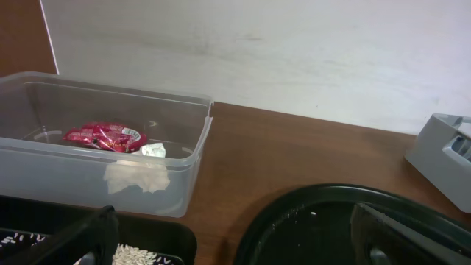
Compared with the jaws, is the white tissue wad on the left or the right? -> left
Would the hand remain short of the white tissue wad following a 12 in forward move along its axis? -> No
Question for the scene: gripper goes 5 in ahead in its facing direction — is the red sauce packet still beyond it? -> Yes
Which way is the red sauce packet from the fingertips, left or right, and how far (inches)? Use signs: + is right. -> -8.1
